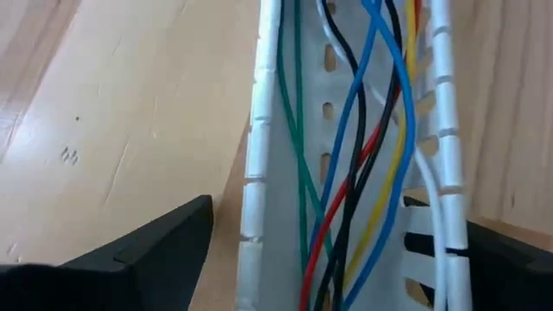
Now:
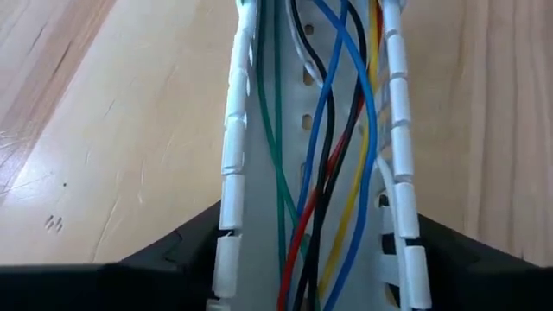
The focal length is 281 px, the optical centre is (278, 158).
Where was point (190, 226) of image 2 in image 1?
on the gripper
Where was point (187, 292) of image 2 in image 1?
on the gripper
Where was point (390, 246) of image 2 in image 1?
on the gripper
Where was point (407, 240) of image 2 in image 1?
on the gripper
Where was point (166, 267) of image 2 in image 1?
on the gripper
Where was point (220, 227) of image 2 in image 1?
on the gripper
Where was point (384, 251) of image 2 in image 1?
on the gripper
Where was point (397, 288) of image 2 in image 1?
on the gripper
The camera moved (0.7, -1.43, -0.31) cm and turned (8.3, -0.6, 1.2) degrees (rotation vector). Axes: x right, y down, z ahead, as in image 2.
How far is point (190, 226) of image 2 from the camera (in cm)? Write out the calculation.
In image 1: it moves with the camera, so can't triangulate
Depth ≈ 7.7 cm
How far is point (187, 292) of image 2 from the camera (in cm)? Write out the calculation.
In image 1: it moves with the camera, so can't triangulate
Depth ≈ 5.8 cm
